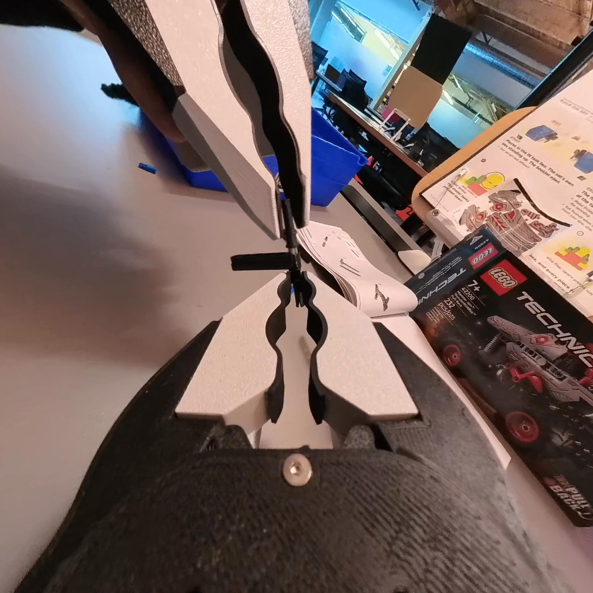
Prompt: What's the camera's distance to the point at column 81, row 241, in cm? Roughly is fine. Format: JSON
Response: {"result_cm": 18}

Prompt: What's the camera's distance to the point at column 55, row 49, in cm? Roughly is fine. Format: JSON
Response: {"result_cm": 33}

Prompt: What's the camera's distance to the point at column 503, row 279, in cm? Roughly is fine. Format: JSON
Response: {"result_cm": 28}

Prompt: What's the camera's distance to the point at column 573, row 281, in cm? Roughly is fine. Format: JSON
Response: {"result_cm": 33}

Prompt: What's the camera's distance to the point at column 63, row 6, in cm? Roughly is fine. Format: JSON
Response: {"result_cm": 11}

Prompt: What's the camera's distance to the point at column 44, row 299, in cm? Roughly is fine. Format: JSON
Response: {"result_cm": 15}

